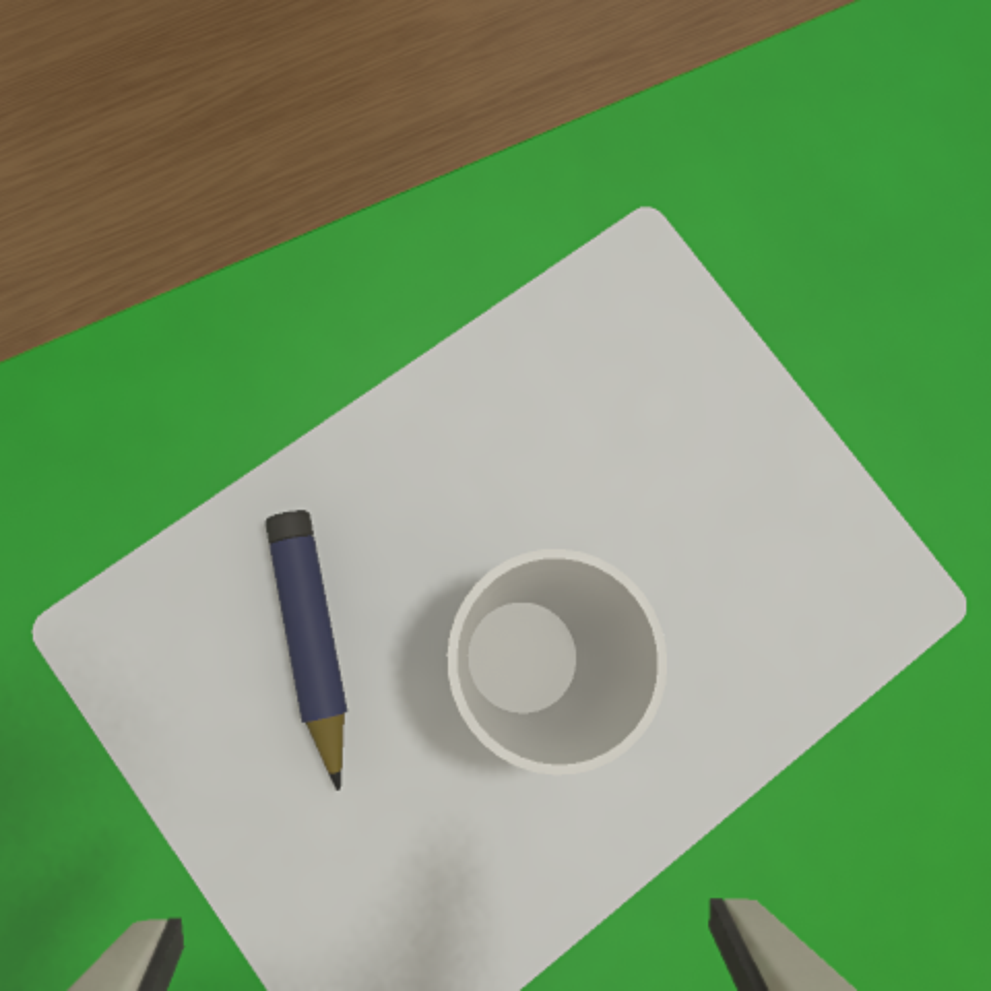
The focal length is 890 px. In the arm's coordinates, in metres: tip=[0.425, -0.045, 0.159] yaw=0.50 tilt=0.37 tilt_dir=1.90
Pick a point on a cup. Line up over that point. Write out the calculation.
Cup: pixel (556, 661)
Where the gripper would land: (410, 771)
Gap right in the image: about 0.059 m
Gap up in the image: about 0.041 m
Image right, in the arm's axes = (cos(yaw), sin(yaw)) = (cos(0.50), sin(0.50)) = (0.878, 0.479)
Image up, in the arm's axes = (-sin(yaw), cos(yaw)) = (-0.479, 0.878)
Move = gap right * image right + gap up * image up = 0.059 * (0.878, 0.479) + 0.041 * (-0.479, 0.878) = (0.032, 0.064) m
Goal = tip + move = (0.425, -0.045) + (0.032, 0.064) = (0.457, 0.019) m
Length of the move = sqrt(0.032^2 + 0.064^2) = 0.072 m
Already lined up (within 0.02 m)? 0.072 >= 0.02, so no
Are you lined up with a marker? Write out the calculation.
Marker: pixel (308, 634)
Where the gripper would land: (410, 771)
Gap right in the image: about -0.038 m
Gap up in the image: about 0.054 m
Image right, in the arm's axes = (cos(yaw), sin(yaw)) = (cos(0.50), sin(0.50)) = (0.878, 0.479)
Image up, in the arm's axes = (-sin(yaw), cos(yaw)) = (-0.479, 0.878)
Move = gap right * image right + gap up * image up = -0.038 * (0.878, 0.479) + 0.054 * (-0.479, 0.878) = (-0.059, 0.029) m
Goal = tip + move = (0.425, -0.045) + (-0.059, 0.029) = (0.366, -0.016) m
Length of the move = sqrt((-0.059)^2 + 0.029^2) = 0.066 m
Lined up (within 0.02 m)? 0.066 >= 0.02, so no
